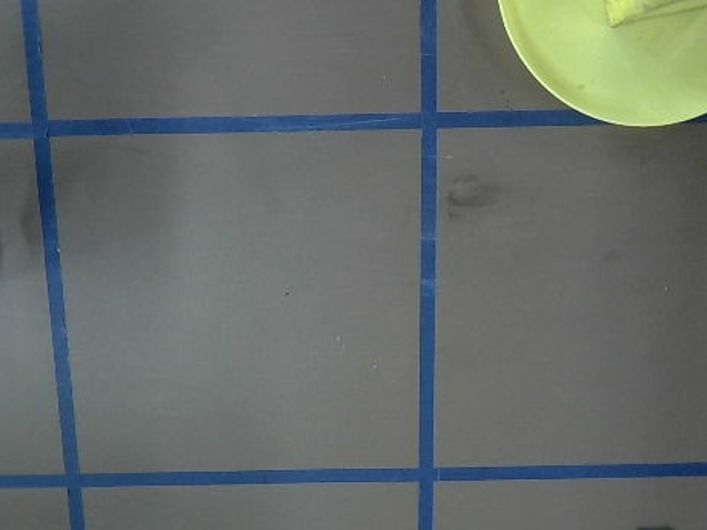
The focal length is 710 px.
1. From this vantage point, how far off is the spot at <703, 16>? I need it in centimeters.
~42.8cm
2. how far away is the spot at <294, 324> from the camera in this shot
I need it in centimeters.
~47.0cm
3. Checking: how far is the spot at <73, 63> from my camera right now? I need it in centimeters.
~44.2cm
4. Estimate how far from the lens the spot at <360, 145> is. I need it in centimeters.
~44.9cm
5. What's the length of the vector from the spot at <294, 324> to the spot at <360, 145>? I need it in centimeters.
~12.5cm
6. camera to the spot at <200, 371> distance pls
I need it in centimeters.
~47.6cm
